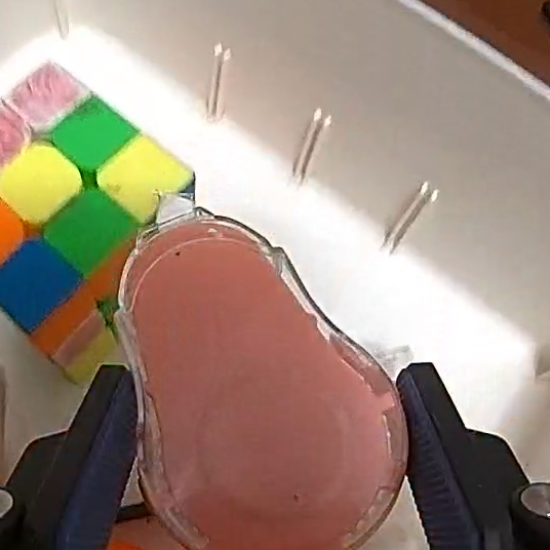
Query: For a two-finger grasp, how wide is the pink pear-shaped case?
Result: about 1.7 inches
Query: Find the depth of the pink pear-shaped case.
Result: about 4.0 inches
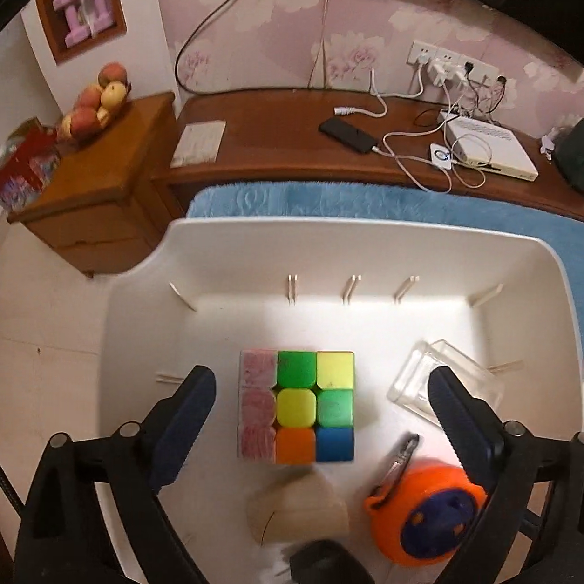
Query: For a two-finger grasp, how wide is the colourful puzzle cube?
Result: about 0.7 inches
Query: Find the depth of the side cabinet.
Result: about 17.7 inches
